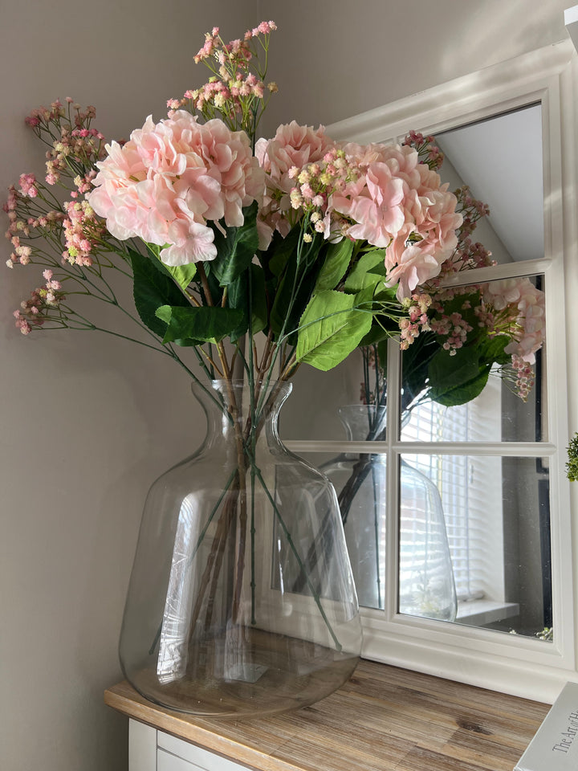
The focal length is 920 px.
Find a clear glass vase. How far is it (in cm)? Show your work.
Location: (240, 573)
Endpoints: (235, 715), (247, 385)
Apparent size = √((247 − 235)² + (715 − 385)²) = 330 px
Physical size ≈ 35.0 cm
Distance from the camera = focal length × physical size / apparent size = 920 × 35.0 / 330 = 97.6 cm
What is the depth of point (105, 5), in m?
1.161
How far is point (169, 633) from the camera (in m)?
0.962
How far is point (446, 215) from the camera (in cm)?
92.8
